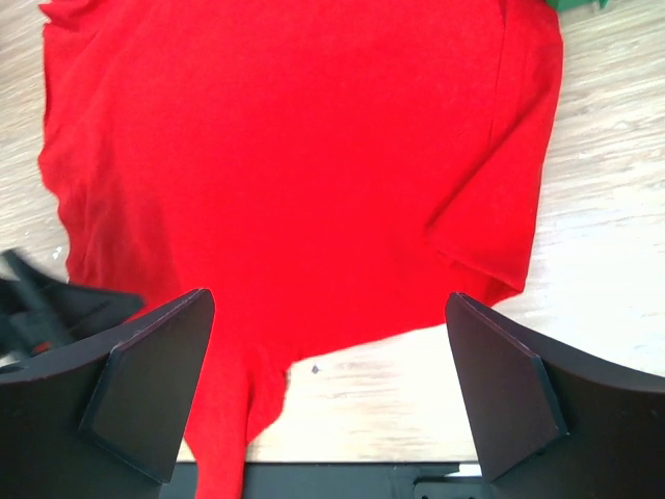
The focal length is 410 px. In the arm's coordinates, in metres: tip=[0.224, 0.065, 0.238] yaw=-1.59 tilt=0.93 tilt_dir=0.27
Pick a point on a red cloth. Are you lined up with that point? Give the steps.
Red cloth: pixel (322, 161)
Going straight down, the gripper lands at: (421, 270)
Error right in the picture ≈ -0.092 m
Error up in the picture ≈ 0.101 m
Picture right, in the arm's axes = (cos(yaw), sin(yaw)) = (cos(-1.59), sin(-1.59)) = (-0.019, -1.000)
Picture up, in the arm's axes = (-sin(yaw), cos(yaw)) = (1.000, -0.019)
Move = error right × picture right + error up × picture up = -0.092 × (-0.019, -1.000) + 0.101 × (1.000, -0.019) = (0.103, 0.090) m
Target = tip + move = (0.224, 0.065) + (0.103, 0.090) = (0.327, 0.155) m
Distance to move = √(0.103² + 0.090²) = 0.137 m
Lined up (within 0.02 m)? 0.137 ≥ 0.02, so no
